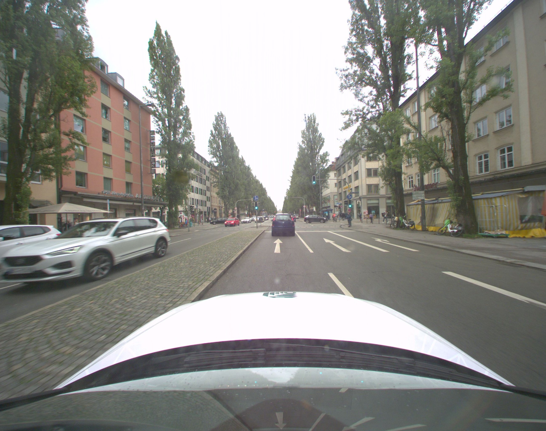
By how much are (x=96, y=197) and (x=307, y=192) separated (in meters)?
47.4

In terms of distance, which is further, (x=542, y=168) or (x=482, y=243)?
(x=542, y=168)

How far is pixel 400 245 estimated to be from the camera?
31.7ft

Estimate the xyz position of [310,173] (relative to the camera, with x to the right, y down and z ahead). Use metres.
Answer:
(10.40, -12.40, 63.16)

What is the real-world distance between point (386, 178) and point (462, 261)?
14035 millimetres

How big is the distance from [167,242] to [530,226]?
57.5 ft

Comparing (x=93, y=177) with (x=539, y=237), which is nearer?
(x=539, y=237)

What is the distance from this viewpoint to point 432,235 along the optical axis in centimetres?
1213

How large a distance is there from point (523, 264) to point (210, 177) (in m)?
72.0

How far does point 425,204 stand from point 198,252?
16.2 meters

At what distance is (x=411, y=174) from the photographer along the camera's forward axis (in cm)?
2704

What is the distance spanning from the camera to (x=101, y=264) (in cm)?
549

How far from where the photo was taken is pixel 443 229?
12.6 m

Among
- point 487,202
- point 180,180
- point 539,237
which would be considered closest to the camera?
point 539,237

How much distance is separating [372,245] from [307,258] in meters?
4.62

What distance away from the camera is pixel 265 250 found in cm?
859

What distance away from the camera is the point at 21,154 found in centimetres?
1244

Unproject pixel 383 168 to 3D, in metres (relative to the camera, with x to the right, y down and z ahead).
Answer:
(9.50, -4.04, 18.23)

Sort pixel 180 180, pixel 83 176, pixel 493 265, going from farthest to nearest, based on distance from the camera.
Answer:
pixel 180 180
pixel 83 176
pixel 493 265

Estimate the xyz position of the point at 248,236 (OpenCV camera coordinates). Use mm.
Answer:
(-1848, 1443, 13209)

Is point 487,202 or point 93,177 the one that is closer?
point 487,202

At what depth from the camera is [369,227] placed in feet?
67.1

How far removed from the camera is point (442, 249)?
27.2 ft
